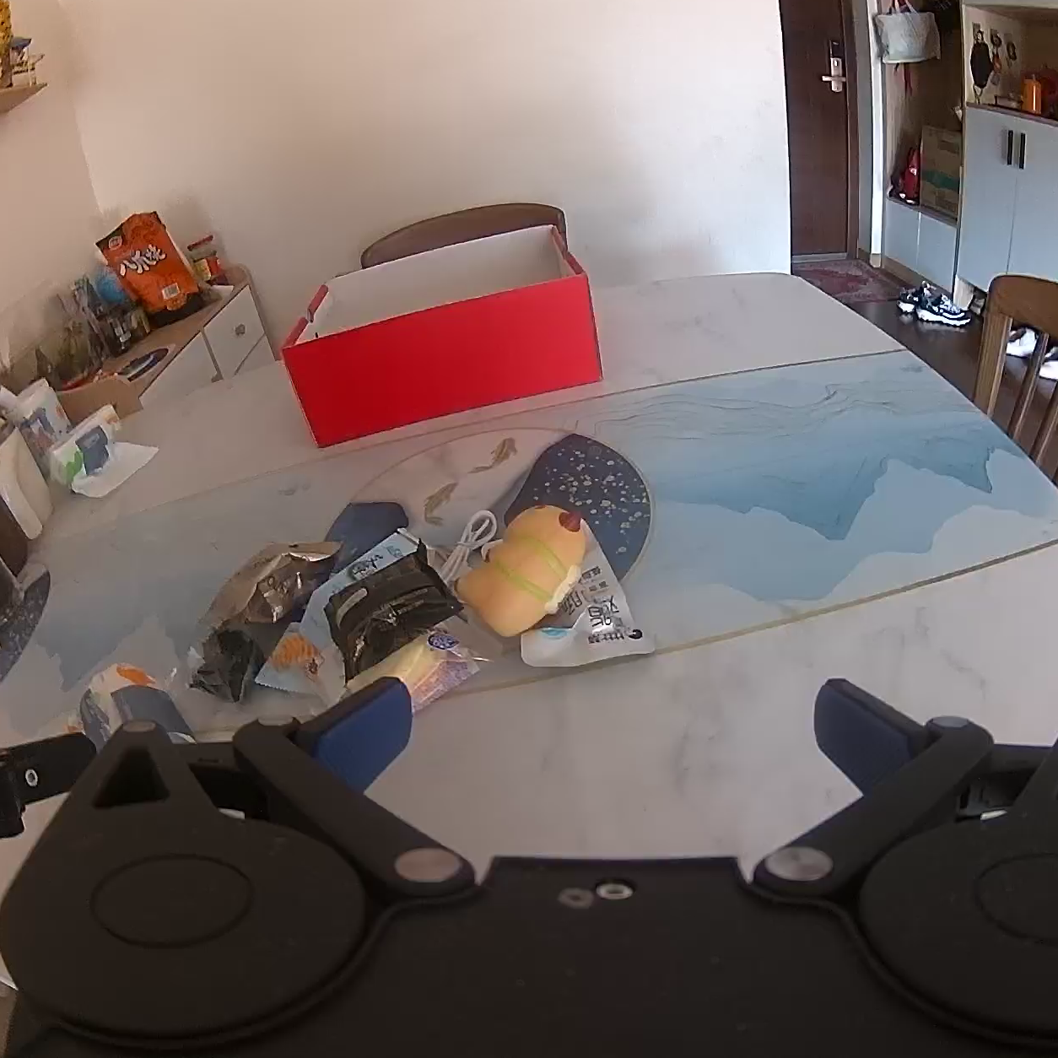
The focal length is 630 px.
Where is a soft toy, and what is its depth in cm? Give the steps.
Position in the image: (528, 572)
Opposite edges: (483, 620), (578, 516)
Size in pixels = √((578 - 483)² + (620 - 516)²) = 141 px
Actual size ≈ 7.5 cm
Distance = focal length × actual size / size in pixels = 630 × 7.5 / 141 = 33.5 cm
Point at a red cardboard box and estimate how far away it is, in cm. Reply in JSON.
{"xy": [486, 321], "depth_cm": 50.6}
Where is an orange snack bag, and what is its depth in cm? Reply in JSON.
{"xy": [139, 252], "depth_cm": 88.8}
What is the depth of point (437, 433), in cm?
53.8
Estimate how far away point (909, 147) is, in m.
2.384
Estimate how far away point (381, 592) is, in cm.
29.0
